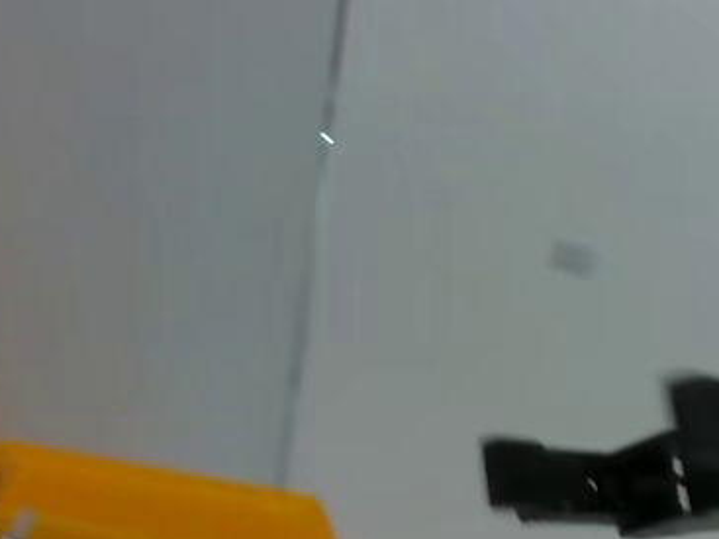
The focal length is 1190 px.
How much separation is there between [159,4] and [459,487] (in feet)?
1.279

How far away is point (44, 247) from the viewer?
2.079ft

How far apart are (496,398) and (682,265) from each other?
0.517ft

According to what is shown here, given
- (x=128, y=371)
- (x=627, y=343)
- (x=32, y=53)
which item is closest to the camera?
(x=32, y=53)

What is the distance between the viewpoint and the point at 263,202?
0.834 meters

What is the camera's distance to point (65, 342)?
0.657 meters

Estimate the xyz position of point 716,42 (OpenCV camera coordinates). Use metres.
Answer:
(0.238, -0.152, 0.807)

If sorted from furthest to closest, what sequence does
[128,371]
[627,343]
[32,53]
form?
[627,343]
[128,371]
[32,53]

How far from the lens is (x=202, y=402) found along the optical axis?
0.793 meters

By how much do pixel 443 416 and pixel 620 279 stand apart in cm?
15.9

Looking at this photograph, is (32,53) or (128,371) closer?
(32,53)

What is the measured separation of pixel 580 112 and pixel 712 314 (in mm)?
166

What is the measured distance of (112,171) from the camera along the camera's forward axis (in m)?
0.679

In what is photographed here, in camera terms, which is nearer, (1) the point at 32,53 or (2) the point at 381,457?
(1) the point at 32,53

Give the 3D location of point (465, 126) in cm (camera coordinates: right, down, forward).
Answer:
(7.7, -10.4, 86.7)

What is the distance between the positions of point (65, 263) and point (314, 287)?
280 mm

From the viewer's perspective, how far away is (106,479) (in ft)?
1.914

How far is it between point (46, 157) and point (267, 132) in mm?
227

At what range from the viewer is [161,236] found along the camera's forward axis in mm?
729

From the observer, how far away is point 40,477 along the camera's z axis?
1.970ft

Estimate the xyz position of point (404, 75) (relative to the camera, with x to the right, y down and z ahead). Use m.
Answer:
(0.033, -0.143, 0.888)

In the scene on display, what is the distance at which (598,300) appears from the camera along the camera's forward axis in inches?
32.34

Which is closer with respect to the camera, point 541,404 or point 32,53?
point 32,53
